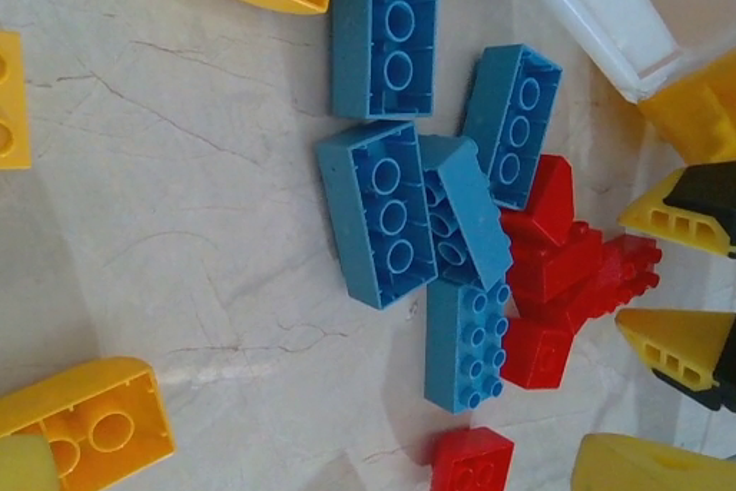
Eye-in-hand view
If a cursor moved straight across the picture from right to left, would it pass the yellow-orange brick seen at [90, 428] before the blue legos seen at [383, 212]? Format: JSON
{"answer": "no"}
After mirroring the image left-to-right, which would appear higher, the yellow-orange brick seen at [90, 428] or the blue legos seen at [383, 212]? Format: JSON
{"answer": "the blue legos"}
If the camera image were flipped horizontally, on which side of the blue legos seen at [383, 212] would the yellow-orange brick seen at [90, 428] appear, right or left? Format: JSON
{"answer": "right"}
